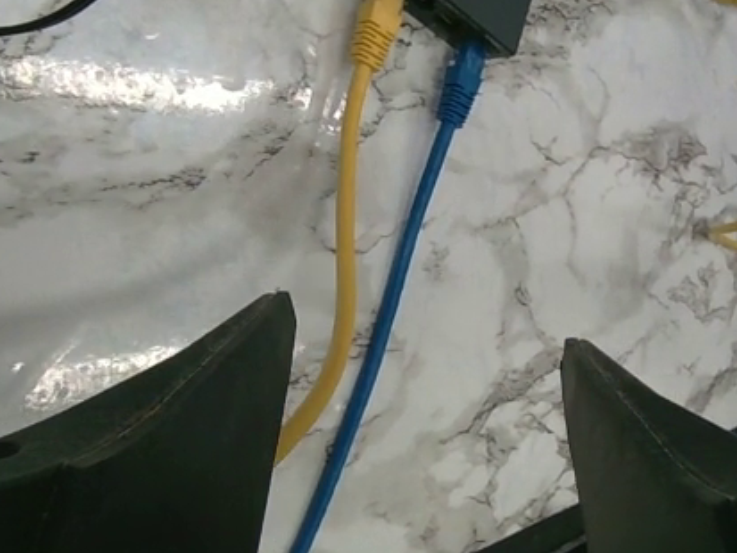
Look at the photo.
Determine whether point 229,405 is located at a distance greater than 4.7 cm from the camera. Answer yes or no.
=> Yes
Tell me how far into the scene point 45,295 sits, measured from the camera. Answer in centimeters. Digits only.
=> 20.3
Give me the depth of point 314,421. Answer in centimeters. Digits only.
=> 25.9
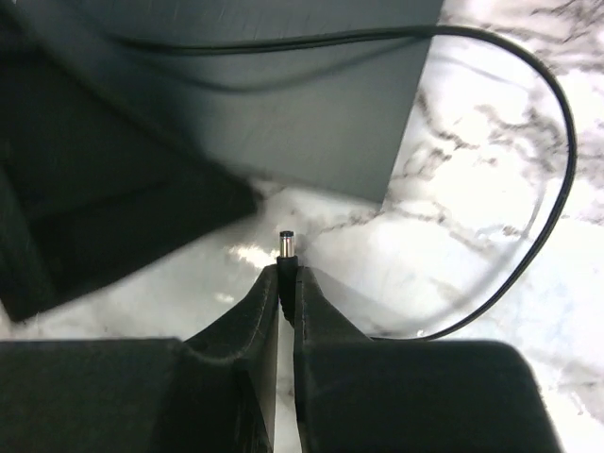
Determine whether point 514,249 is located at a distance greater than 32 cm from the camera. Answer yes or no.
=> No
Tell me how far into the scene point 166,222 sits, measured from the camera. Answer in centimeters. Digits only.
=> 11.8
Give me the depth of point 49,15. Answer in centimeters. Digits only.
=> 15.0
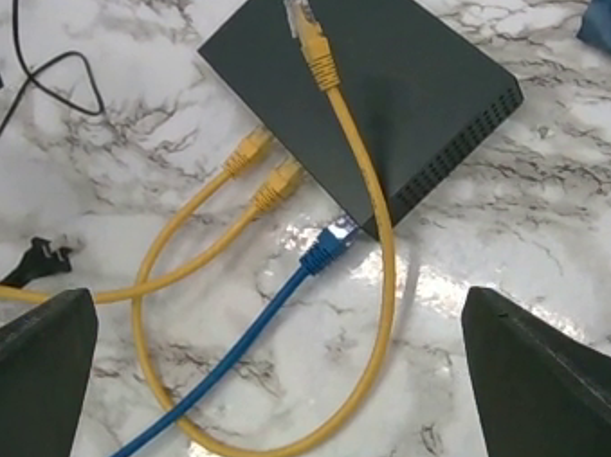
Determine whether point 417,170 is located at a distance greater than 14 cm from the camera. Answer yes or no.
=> Yes
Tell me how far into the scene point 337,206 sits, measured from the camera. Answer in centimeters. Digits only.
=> 36.8
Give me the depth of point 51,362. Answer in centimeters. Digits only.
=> 12.4
